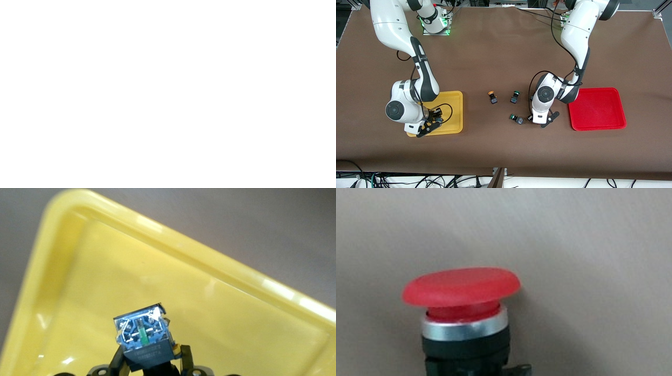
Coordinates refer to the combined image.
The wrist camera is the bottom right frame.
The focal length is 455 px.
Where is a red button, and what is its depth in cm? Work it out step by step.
Position in the image: (463, 293)
Edges: (402, 294), (511, 294)
Size in the image = 511 - 402 = 109 px
True size ≈ 3.6 cm
Depth = focal length * true size / size in the image = 455 * 3.6 / 109 = 15.0 cm
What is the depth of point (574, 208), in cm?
17.7
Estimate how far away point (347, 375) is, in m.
0.18
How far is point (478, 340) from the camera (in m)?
0.15
